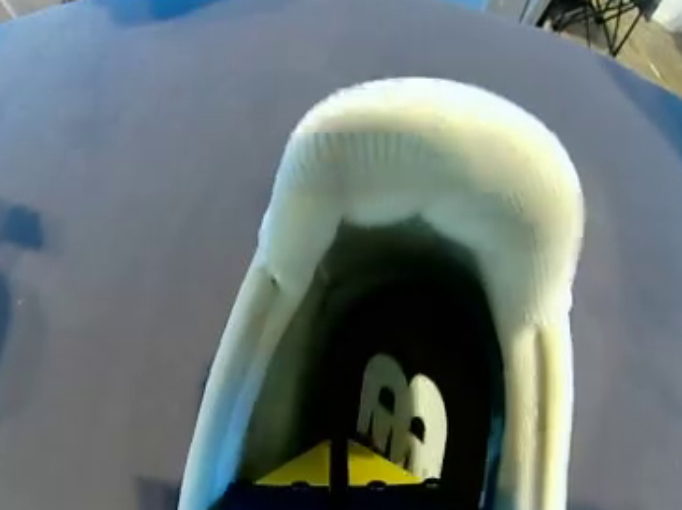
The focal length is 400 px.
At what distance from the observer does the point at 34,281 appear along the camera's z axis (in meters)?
0.16

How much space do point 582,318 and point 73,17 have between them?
0.46 meters

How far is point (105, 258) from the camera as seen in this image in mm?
167

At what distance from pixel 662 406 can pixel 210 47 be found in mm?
338

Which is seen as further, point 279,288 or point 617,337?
point 617,337

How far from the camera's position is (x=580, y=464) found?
133 millimetres

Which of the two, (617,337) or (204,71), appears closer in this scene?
(617,337)

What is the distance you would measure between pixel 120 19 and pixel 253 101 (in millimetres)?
183

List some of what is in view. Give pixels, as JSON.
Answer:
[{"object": "padded collar", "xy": [430, 161]}, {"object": "insole", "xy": [400, 413]}]

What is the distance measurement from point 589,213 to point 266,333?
188 millimetres

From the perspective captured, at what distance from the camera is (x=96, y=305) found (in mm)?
158

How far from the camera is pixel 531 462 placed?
6.3cm

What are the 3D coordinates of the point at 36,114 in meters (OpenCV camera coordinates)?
(-0.218, -0.108, 0.210)

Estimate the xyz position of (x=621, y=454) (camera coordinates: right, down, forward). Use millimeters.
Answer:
(133, 90, 133)

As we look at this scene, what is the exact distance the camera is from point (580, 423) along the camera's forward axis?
14.1 centimetres

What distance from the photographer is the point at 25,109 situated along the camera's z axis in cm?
21.4

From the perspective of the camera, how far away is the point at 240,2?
9.73 inches

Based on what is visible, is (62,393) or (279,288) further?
(62,393)
